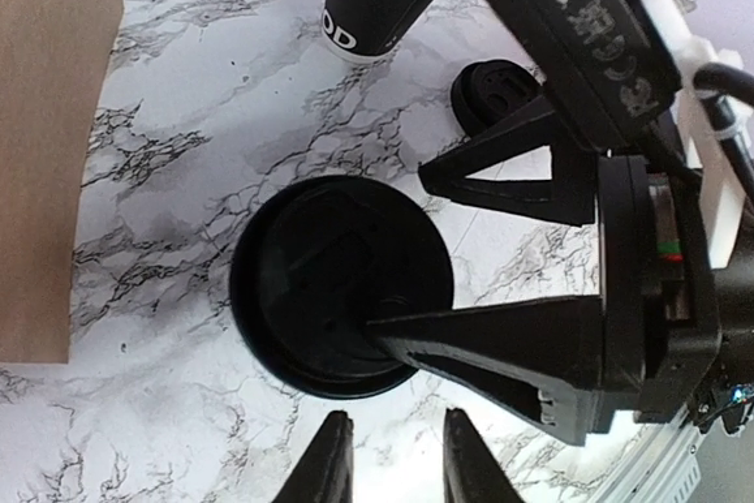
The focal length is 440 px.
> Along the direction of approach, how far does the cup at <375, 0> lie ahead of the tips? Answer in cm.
23.8 centimetres ahead.
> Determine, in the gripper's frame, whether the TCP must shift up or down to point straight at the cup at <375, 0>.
In the gripper's frame, the vertical direction toward the cup at <375, 0> is up.
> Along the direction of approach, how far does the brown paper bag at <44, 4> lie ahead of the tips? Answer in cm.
11.7 centimetres ahead.
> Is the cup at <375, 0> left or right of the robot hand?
That's left.
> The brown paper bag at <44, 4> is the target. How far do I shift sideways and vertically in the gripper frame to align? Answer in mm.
In the end effector's frame, pointing the fingers straight at the brown paper bag at <44, 4> calls for a shift of 173 millimetres left and 109 millimetres up.
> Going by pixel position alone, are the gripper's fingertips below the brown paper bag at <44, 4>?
Yes.
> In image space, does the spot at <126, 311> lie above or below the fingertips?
In the image, the spot at <126, 311> is above the fingertips.
